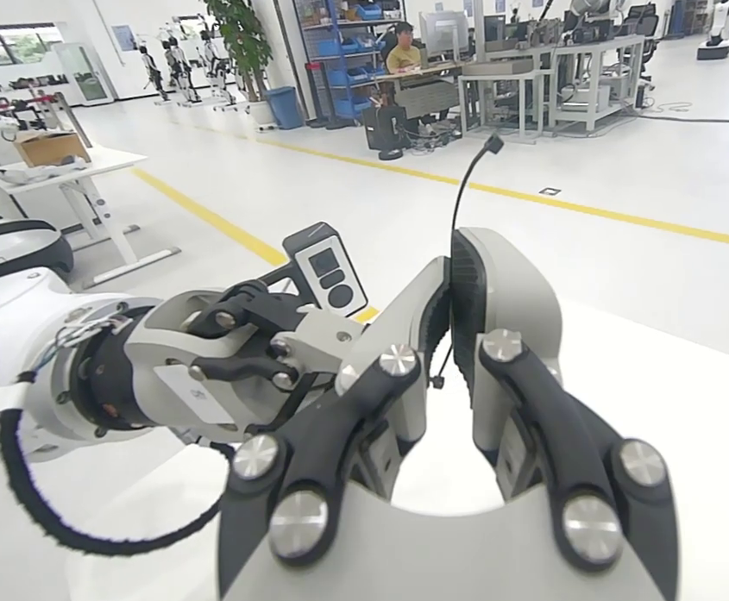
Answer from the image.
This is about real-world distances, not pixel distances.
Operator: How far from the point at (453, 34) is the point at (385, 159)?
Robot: 5.2 ft
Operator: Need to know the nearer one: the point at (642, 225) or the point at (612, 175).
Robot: the point at (642, 225)
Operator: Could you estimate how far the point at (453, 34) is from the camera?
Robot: 11.7 ft
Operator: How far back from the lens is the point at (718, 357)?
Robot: 1.3 ft
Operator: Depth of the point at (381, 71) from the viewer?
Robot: 14.2 ft
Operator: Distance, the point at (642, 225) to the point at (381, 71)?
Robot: 12.0 ft
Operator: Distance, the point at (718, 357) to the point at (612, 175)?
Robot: 8.5 ft
